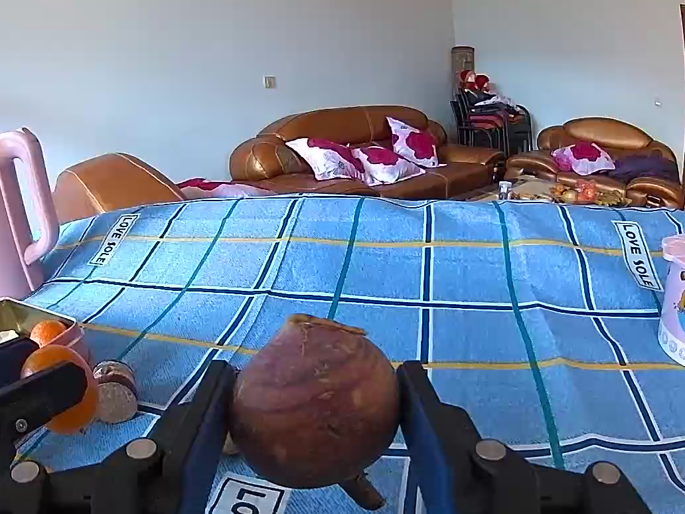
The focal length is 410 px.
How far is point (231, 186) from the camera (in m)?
1.601
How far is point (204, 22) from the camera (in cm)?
226.5
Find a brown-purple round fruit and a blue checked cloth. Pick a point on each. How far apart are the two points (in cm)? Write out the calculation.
Brown-purple round fruit: pixel (316, 408), depth ~ 9.0 cm
Blue checked cloth: pixel (506, 285), depth ~ 33.5 cm
Offset across the image ~ 17.3 cm
Depth offset = 33.5 - 9.0 = 24.5 cm
Straight-line distance = sqrt(offset across the image**2 + depth offset**2) = sqrt(17.3**2 + 24.5**2) = 30.0 cm
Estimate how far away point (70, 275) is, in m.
0.455
